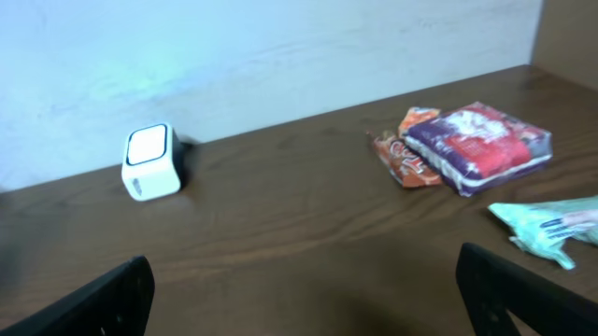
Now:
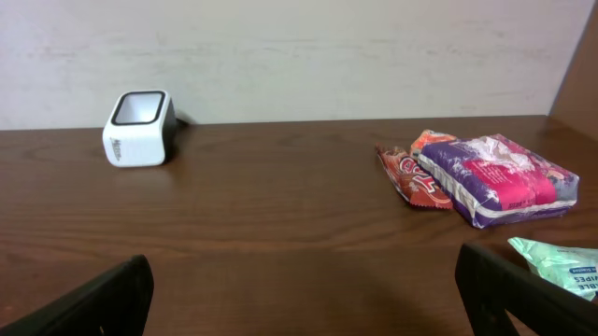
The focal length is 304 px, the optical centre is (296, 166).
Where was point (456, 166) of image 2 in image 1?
[438, 145]
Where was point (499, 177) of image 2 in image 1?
[476, 149]
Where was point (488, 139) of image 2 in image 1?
[464, 113]
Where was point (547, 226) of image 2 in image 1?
[528, 182]
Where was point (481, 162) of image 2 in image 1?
[460, 137]
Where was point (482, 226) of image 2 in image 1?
[469, 194]
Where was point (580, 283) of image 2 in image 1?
[550, 234]
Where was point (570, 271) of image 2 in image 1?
[541, 226]
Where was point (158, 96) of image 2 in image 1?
[161, 129]
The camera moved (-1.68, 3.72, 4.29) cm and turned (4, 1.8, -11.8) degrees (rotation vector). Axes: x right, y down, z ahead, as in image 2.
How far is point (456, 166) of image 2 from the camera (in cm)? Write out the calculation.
In image 1: (438, 145)
Lens distortion: small
Without the rotation = (438, 145) rotated by (-4, -1.8, 11.8) degrees = (426, 194)
Disparity in x = 426 - 456 = -30 px
Pixels from centre = 426 - 296 = 130 px
Depth = (focal length · move right - pixels from centre · move ahead) / disparity = (304 · (-1.68) - 130 · 4.29) / (-30) = (-510.72 - 557.7) / (-30) = -1068.42 / (-30) = 35.6 cm
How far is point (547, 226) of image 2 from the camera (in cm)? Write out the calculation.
In image 1: (528, 182)
Lens distortion: small
Without the rotation = (528, 182) rotated by (-4, -1.8, 11.8) degrees = (506, 248)
Disparity in x = 506 - 547 = -41 px
Pixels from centre = 506 - 296 = 210 px
Depth = (focal length · move right - pixels from centre · move ahead) / disparity = (304 · (-1.68) - 210 · 4.29) / (-41) = (-510.72 - 900.9) / (-41) = -1411.62 / (-41) = 34.4 cm
